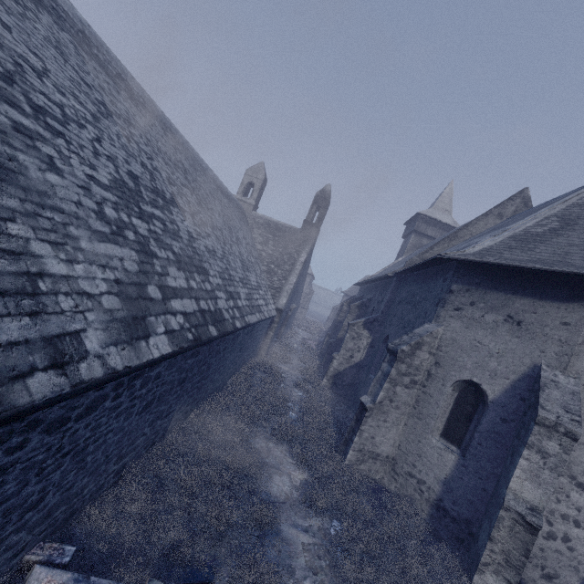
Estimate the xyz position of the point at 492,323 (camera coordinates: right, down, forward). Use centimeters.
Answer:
(546, 86, 796)

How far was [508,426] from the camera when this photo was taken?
23.0 feet

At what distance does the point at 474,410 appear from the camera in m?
7.80

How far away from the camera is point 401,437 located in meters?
8.94

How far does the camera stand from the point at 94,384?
10.3 ft

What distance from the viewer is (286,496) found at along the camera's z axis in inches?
268

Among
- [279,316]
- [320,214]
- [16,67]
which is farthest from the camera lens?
[320,214]

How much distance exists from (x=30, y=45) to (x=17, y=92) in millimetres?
1868

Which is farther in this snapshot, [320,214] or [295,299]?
[295,299]

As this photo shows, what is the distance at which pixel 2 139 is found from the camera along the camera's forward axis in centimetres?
348

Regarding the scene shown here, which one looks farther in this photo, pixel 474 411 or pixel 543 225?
pixel 543 225

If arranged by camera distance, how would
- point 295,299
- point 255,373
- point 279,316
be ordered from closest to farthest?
point 255,373 → point 279,316 → point 295,299

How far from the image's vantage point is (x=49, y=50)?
5672 millimetres

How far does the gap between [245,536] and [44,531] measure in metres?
2.97

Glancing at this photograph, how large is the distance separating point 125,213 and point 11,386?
3.83 metres

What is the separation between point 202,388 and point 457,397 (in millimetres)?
7132

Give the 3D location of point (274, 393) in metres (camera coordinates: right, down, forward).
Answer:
(-0.71, 4.07, 11.69)

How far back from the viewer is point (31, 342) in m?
2.65

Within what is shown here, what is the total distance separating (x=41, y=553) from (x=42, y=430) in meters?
1.97

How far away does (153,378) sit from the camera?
16.2ft

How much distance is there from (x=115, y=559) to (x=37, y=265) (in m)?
4.16

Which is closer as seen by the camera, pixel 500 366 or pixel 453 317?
pixel 500 366

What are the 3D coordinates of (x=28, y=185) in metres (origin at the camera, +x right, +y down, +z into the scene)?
(-3.17, -1.28, 3.52)
